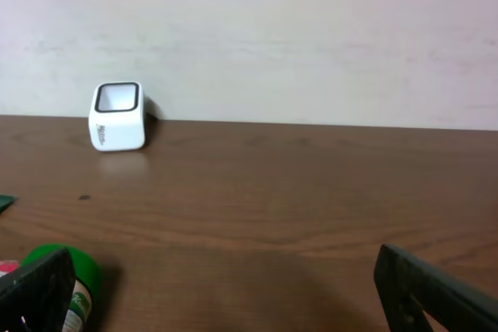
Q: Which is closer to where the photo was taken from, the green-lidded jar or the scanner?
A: the green-lidded jar
